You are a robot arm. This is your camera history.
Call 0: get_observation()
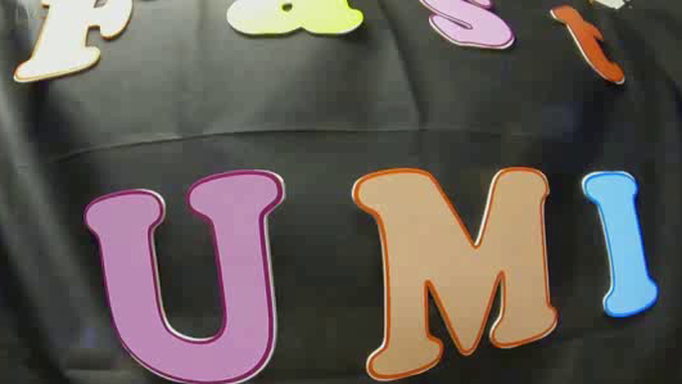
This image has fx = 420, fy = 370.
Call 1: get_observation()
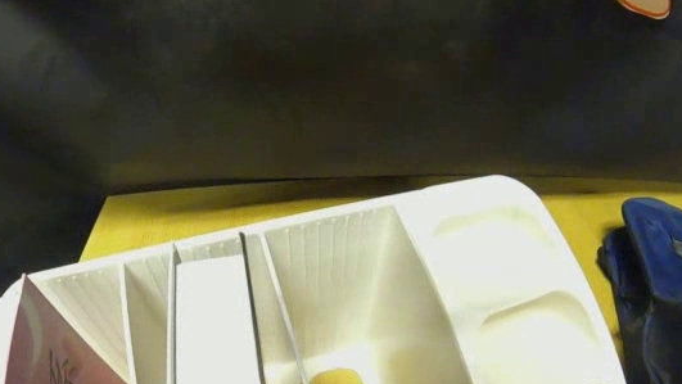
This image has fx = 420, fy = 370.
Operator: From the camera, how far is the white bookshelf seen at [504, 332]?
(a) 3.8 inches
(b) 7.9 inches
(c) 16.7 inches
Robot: (b) 7.9 inches
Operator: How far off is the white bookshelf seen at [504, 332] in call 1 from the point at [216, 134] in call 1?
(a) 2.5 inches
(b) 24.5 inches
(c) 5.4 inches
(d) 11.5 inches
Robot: (d) 11.5 inches
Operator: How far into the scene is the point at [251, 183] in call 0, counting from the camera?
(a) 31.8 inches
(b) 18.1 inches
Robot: (b) 18.1 inches
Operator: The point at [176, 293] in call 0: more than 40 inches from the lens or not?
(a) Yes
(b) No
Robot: (b) No
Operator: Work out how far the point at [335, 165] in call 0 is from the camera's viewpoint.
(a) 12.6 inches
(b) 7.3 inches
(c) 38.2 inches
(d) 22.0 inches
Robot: (d) 22.0 inches
